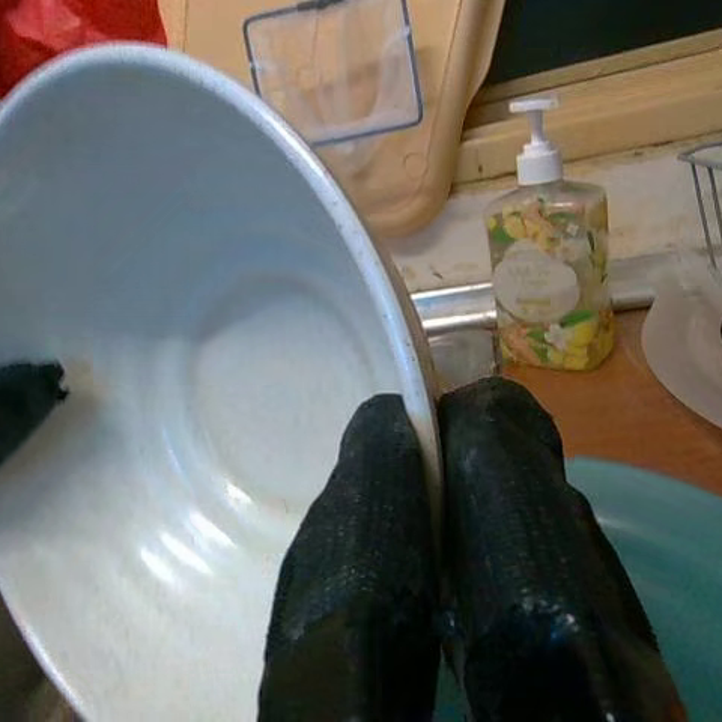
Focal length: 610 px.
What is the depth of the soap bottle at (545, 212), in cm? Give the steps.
True span ≈ 18.0 cm
Opposite edges: (540, 98), (554, 368)
Span in the image = sqrt((554 - 540)^2 + (368 - 98)^2) = 270 px
Depth = focal length * true span / span in the image = 610 * 18.0 / 270 = 40.7 cm
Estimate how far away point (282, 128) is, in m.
0.09
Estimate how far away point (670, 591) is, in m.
0.22
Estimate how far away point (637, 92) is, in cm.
49.1
